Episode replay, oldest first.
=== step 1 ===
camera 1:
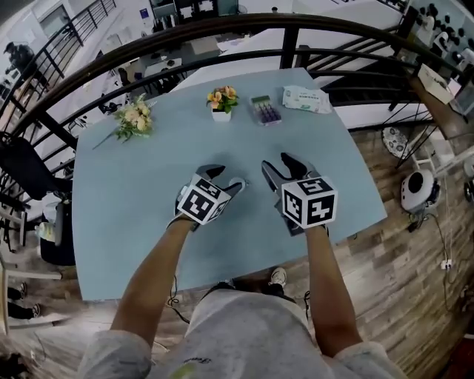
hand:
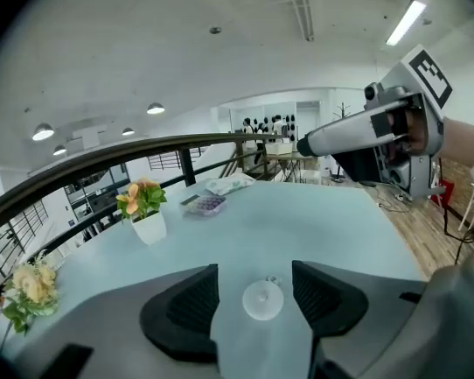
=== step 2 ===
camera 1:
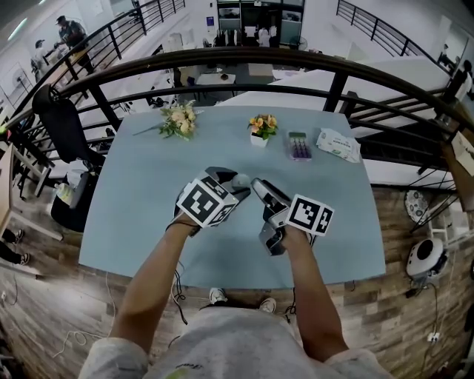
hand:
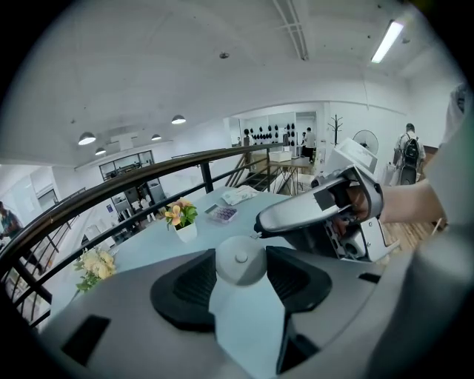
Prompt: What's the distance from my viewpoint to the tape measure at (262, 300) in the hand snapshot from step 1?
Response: 0.13 metres.

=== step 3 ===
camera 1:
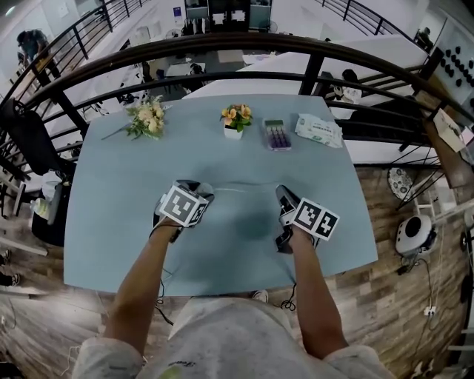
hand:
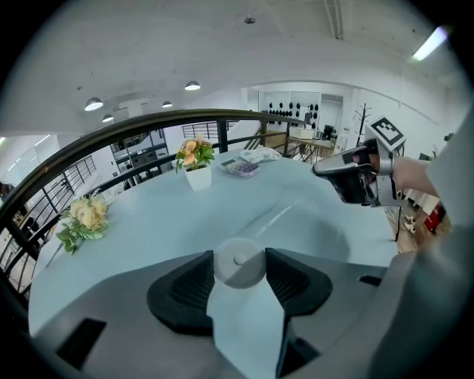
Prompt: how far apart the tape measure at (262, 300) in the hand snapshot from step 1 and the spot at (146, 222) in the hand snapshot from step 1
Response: 0.26 metres.

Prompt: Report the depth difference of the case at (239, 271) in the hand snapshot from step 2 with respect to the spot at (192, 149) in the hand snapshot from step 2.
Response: -5.04 metres.

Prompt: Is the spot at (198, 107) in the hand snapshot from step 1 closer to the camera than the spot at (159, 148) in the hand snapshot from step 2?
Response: Yes.

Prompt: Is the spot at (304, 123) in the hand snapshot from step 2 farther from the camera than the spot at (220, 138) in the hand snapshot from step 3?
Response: Yes.

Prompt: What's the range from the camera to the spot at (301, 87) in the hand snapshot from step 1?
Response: 2.38 metres.

